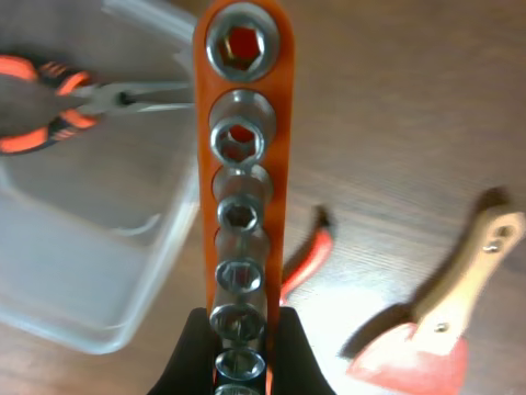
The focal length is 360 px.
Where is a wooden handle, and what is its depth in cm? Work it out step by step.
Location: (444, 308)
Opposite edges: (419, 348), (513, 212)
Span in pixels = √((513 - 419)² + (348 - 212)²) = 165 px
Real span ≈ 12.8 cm
Depth = focal length × real span / span in pixels = 360 × 12.8 / 165 = 27.9 cm
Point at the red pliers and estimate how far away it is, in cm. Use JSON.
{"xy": [111, 98], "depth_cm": 24.9}
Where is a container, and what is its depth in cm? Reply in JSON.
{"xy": [37, 236], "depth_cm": 29.6}
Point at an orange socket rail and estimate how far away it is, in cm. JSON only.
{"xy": [271, 86], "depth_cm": 5.7}
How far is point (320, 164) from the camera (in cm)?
25.8
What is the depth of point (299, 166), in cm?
26.0
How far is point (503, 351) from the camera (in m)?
0.302
